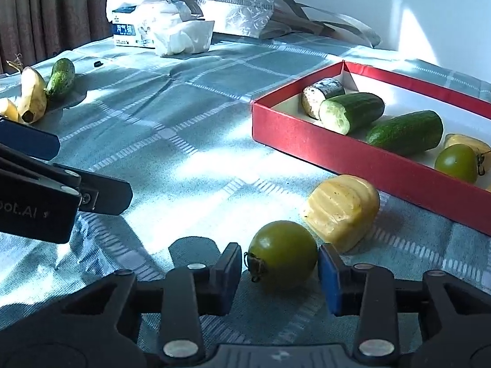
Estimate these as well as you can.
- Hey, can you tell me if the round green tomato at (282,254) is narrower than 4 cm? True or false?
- True.
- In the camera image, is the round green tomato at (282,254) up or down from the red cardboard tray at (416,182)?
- Down.
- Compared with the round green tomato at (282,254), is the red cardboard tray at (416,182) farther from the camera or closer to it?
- Farther.
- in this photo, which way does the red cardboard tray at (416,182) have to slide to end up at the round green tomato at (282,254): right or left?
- Left.
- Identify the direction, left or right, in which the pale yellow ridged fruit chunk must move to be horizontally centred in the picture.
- Left.
